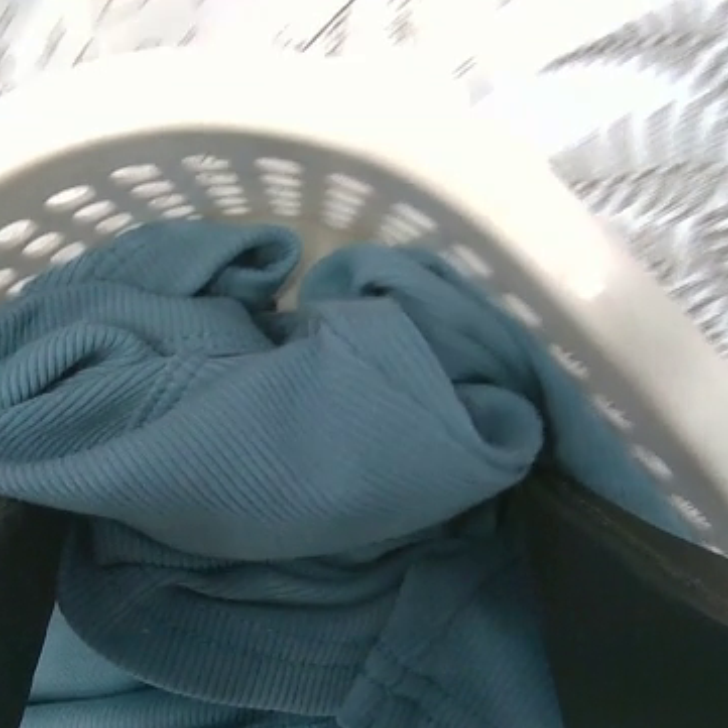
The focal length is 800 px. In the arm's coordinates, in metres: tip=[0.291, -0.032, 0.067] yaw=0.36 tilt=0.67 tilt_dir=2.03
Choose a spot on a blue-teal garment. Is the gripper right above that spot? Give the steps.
Blue-teal garment: at (293, 597)
Spot straight below the gripper: (293, 487)
Gap right in the image ~ 0.001 m
Gap up in the image ~ -0.015 m
Image right, in the arm's axes = (cos(yaw), sin(yaw)) = (cos(0.36), sin(0.36)) = (0.936, 0.352)
Image up, in the arm's axes = (-sin(yaw), cos(yaw)) = (-0.352, 0.936)
Move = gap right * image right + gap up * image up = 0.001 * (0.936, 0.352) + (-0.015) * (-0.352, 0.936) = (0.006, -0.014) m
Goal = tip + move = (0.291, -0.032) + (0.006, -0.014) = (0.297, -0.046) m
Distance to move = sqrt(0.006**2 + (-0.014)**2) = 0.015 m
Lined up (within 0.02 m)? 0.015 < 0.02, so yes
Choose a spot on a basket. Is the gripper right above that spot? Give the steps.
Basket: at (337, 150)
Spot straight below the gripper: (293, 487)
Gap right in the image ~ 0.009 m
Gap up in the image ~ 0.060 m
Image right, in the arm's axes = (cos(yaw), sin(yaw)) = (cos(0.36), sin(0.36)) = (0.936, 0.352)
Image up, in the arm's axes = (-sin(yaw), cos(yaw)) = (-0.352, 0.936)
Move = gap right * image right + gap up * image up = 0.009 * (0.936, 0.352) + 0.060 * (-0.352, 0.936) = (-0.013, 0.059) m
Goal = tip + move = (0.291, -0.032) + (-0.013, 0.059) = (0.278, 0.027) m
Distance to move = sqrt((-0.013)**2 + 0.059**2) = 0.060 m
Lined up (within 0.02 m)? 0.060 >= 0.02, so no
